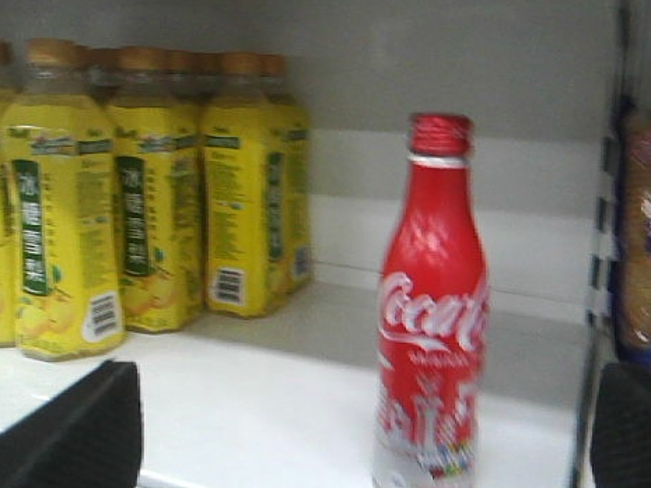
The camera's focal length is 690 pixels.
lens-to-pixel (583, 276) distance: 22 inches
pixel (423, 469) compared to pixel (105, 23), nearer: Pixel (423, 469)
distance camera to pixel (298, 382): 18 inches
depth at pixel (478, 301): 12 inches
camera-to-pixel (503, 343) distance: 21 inches
pixel (301, 39) camera depth: 24 inches
estimated 3D distance, pixel (301, 39) to pixel (423, 469): 16 inches
3D dist pixel (503, 343) to pixel (298, 382): 7 inches
